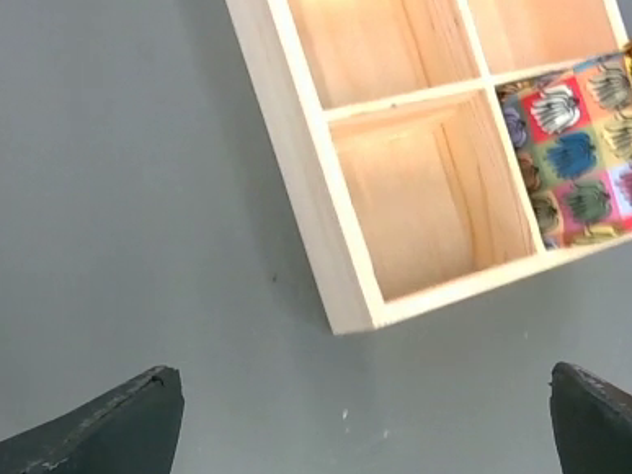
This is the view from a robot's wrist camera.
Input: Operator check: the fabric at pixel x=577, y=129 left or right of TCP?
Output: Right
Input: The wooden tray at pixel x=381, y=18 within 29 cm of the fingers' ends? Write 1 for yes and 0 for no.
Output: 1
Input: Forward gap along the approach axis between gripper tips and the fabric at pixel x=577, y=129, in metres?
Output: 0.122 m
